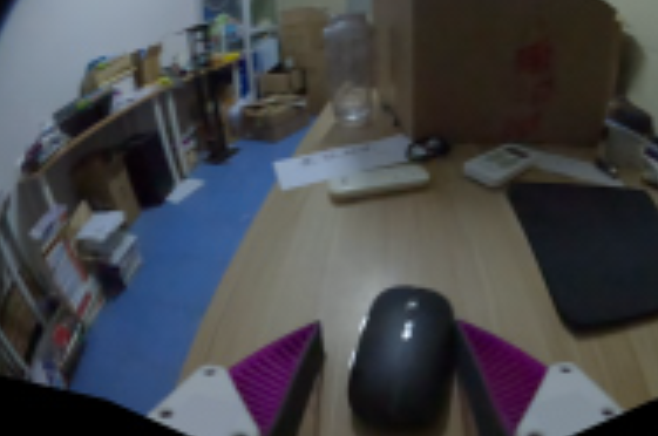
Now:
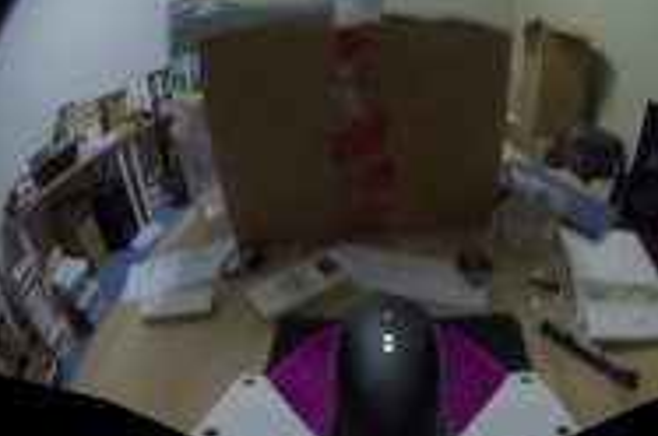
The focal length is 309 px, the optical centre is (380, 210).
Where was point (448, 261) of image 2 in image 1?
[589, 162]
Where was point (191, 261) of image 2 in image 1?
[360, 152]
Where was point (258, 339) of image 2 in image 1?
[493, 201]
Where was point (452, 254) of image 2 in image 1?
[589, 158]
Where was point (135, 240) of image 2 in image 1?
[170, 196]
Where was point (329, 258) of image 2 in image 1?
[513, 148]
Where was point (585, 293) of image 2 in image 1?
out of view
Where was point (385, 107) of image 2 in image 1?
[552, 37]
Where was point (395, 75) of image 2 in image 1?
[560, 17]
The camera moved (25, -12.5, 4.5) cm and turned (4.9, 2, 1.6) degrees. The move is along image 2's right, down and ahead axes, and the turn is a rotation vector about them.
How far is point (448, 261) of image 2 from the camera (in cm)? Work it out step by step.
Same point in image 1: (589, 162)
Lens distortion: too large to triangulate
Depth ≈ 41.3 cm
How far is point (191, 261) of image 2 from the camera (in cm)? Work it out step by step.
Same point in image 1: (360, 152)
Lens distortion: too large to triangulate
Depth ≈ 40.8 cm
